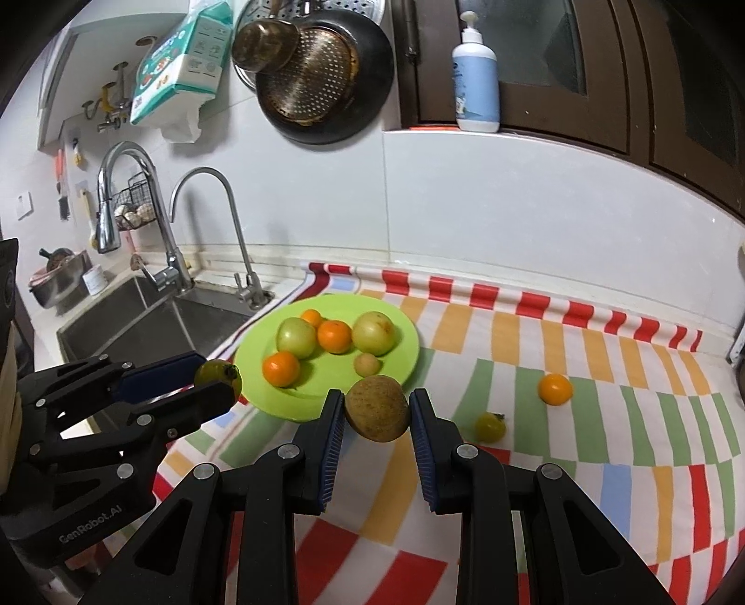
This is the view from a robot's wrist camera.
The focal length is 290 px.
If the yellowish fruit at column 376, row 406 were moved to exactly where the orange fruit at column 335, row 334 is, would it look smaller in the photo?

yes

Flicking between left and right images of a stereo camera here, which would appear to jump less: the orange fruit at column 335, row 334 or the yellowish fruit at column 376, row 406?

the orange fruit

